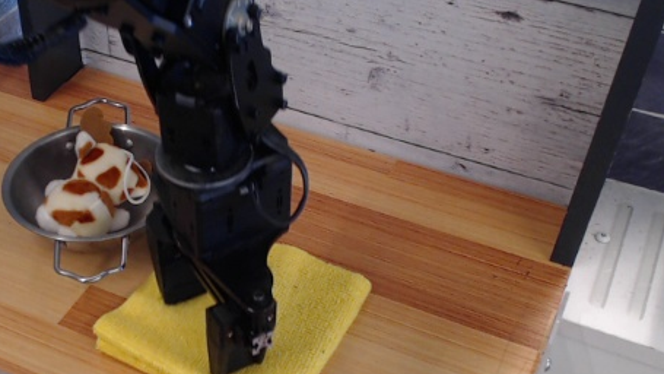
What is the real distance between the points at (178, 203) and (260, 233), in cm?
3.9
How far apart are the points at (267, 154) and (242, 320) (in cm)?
7.2
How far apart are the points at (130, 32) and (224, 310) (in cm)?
12.3
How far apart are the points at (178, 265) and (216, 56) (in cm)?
14.7
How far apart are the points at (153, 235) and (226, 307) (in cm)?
6.3
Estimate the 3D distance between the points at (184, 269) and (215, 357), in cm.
5.8
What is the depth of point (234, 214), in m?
0.373
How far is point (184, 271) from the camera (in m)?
0.441
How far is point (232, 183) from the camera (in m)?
0.362
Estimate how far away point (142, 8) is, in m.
0.270
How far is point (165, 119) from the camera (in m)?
0.344
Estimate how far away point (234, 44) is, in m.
0.306
